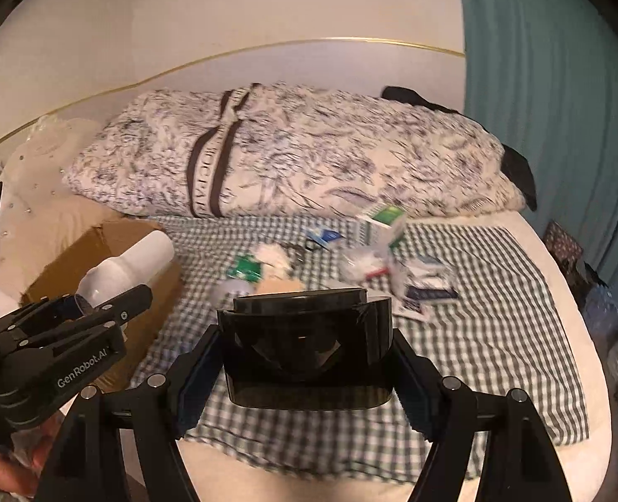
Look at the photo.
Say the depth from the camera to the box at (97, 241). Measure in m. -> 0.414 meters
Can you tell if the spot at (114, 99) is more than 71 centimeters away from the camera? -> Yep
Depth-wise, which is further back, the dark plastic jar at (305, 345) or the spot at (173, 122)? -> The spot at (173, 122)
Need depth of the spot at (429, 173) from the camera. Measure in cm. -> 60.4 centimeters
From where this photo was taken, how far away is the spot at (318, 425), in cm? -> 25.5 centimeters
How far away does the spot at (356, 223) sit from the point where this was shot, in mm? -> 509 millimeters
